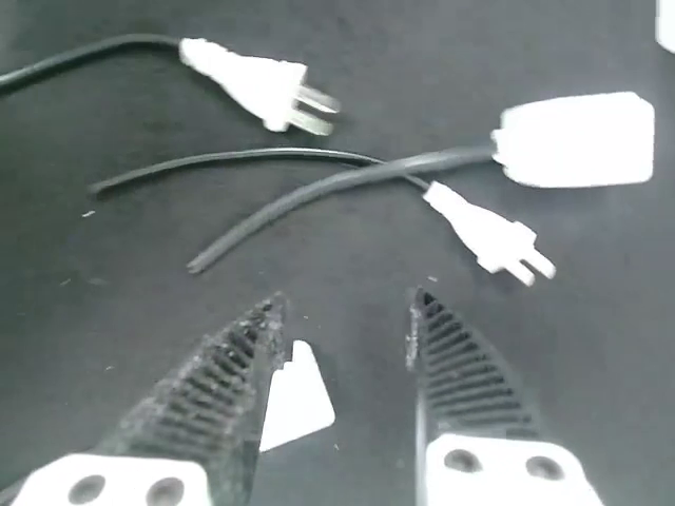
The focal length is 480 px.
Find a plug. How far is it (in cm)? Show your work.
Position in the image: (487, 237)
Edges: (477, 259), (498, 215)
Apparent span = √((498 − 477)² + (259 − 215)²) = 49 px
Physical span ≈ 1.9 cm
Depth = focal length × physical span ÷ apparent span = 480 × 1.9 ÷ 49 = 18.6 cm
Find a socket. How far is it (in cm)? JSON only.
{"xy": [575, 140], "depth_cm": 17.9}
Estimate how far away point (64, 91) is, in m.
0.17
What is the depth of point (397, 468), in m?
0.21
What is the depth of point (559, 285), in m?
0.21
